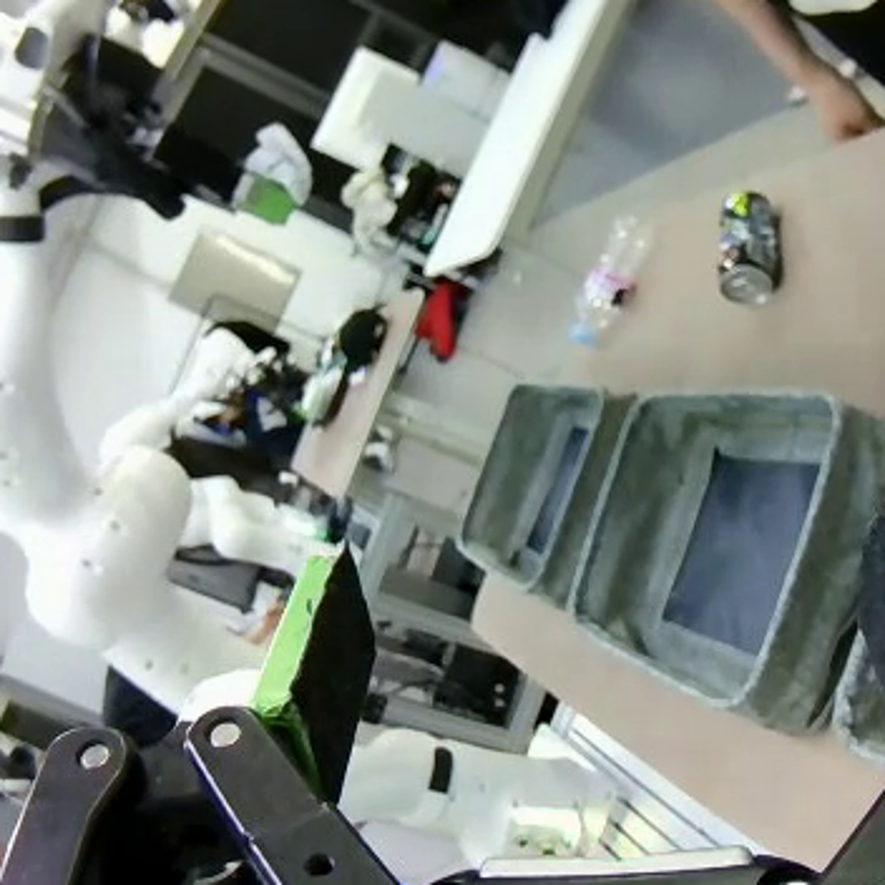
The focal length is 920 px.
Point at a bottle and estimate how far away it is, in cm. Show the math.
Location: (614, 280)
Opposite edges: (580, 343), (640, 224)
Size in the image = sqrt((640 - 580)**2 + (343 - 224)**2) = 133 px
Real size ~ 17.1 cm
Depth = focal length * real size / size in the image = 920 * 17.1 / 133 = 118.3 cm
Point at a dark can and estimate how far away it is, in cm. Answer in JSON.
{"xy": [747, 250], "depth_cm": 86.3}
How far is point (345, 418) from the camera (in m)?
2.58
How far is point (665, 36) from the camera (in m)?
4.16
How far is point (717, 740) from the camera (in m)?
0.65
